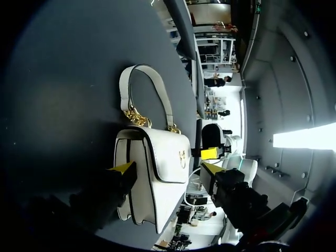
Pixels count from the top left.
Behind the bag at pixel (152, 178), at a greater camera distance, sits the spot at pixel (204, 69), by 383.2 cm.
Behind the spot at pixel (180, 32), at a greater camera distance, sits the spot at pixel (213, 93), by 454.2 cm.
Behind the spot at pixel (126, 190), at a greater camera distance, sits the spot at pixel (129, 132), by 4.1 cm.
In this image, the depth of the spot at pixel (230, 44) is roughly 238.9 cm.
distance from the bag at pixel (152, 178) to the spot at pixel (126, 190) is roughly 3.2 cm
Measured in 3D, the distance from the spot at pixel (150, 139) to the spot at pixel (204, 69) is 468.8 cm.
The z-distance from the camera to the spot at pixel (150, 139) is 10.7 cm.
